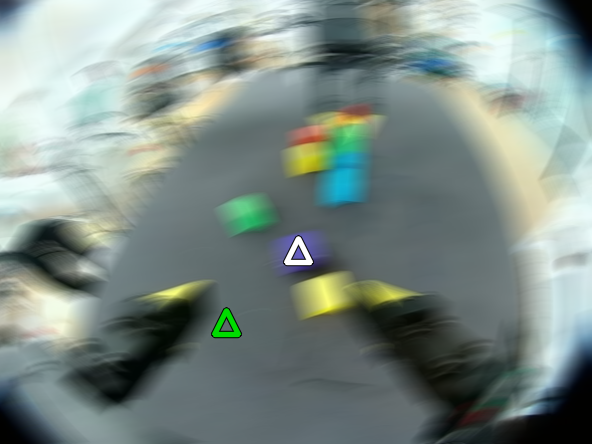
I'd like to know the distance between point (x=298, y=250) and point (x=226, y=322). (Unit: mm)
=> 109
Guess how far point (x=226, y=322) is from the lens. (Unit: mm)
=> 195
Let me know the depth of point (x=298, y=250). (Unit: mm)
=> 202
